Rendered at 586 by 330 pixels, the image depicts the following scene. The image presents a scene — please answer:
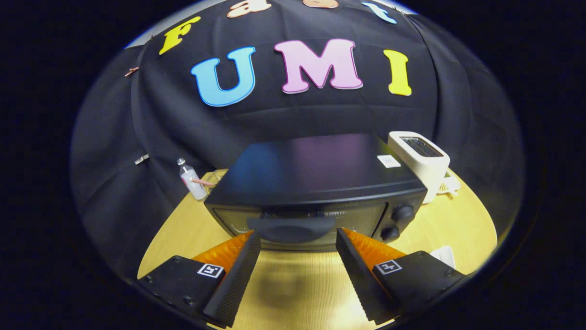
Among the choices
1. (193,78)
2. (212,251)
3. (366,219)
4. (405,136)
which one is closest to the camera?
(212,251)

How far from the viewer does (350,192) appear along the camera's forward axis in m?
0.177

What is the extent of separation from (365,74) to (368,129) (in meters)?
0.322

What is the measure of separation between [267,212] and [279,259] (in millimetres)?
156

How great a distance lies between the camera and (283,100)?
634mm

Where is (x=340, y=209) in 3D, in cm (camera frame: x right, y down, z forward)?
(5.7, 6.1, 17.4)

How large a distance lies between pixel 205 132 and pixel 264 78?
1.311 feet

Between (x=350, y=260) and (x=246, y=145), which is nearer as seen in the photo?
(x=350, y=260)

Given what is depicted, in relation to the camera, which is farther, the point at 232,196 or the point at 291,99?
the point at 291,99

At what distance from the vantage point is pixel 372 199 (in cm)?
16.3

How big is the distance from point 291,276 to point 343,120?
2.312 ft

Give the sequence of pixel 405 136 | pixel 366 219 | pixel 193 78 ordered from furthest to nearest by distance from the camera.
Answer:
pixel 193 78 → pixel 405 136 → pixel 366 219

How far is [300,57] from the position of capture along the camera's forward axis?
52.7cm

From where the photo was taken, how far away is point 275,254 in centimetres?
26.1

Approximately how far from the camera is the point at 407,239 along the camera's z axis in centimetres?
23.0

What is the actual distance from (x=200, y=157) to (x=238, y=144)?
241 millimetres

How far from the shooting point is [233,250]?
0.098m

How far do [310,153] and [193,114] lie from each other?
26.18 inches

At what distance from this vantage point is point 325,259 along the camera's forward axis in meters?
0.239

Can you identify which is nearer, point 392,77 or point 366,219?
point 366,219

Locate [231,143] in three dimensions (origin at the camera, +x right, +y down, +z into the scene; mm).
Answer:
(-298, -119, 716)

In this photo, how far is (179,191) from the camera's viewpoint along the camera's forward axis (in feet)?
2.432

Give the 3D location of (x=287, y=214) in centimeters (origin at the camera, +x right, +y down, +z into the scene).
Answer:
(-0.7, 6.8, 18.2)
